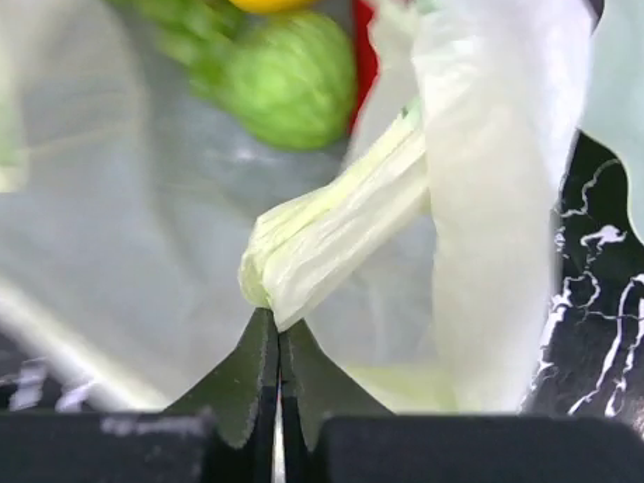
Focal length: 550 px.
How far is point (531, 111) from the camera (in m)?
0.149
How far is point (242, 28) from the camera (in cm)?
31.1
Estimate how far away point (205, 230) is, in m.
0.325
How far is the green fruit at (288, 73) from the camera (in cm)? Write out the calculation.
Real size ≈ 7.0 cm
Edge pixels: (288, 14), (288, 148)
Size in pixels = 148 - 14 = 134 px
Depth = focal length · real size / size in pixels = 550 · 7.0 / 134 = 28.7 cm
